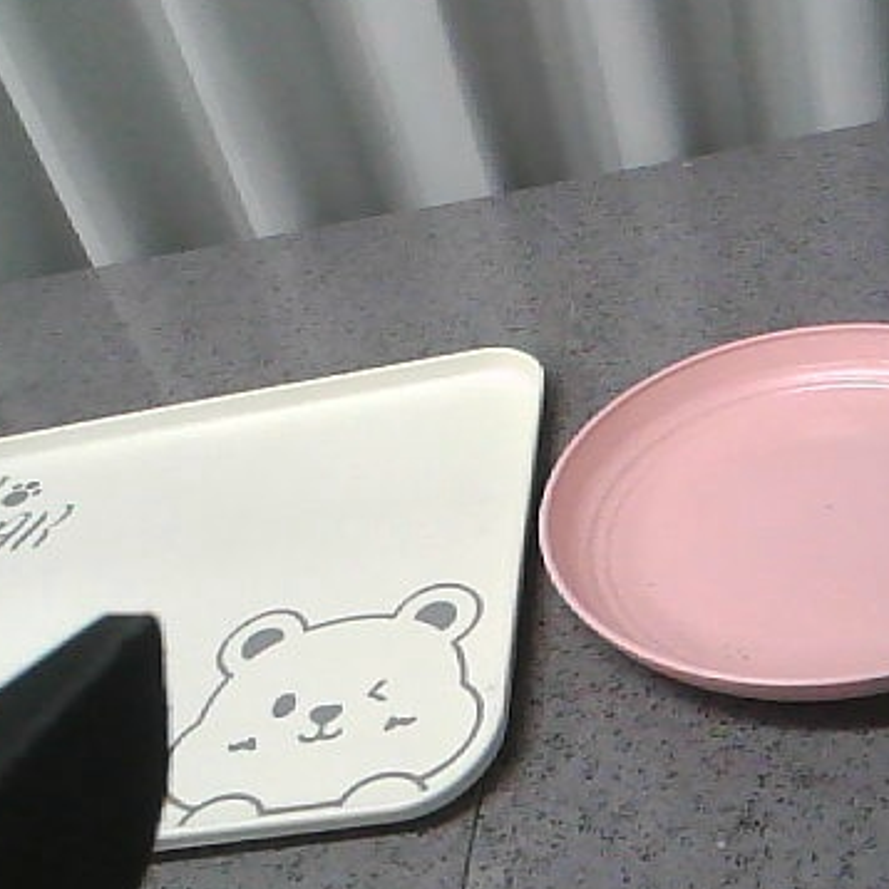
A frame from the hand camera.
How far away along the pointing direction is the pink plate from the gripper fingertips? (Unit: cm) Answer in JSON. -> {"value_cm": 30.2}
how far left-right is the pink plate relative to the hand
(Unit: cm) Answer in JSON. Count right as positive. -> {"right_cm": 8.2}
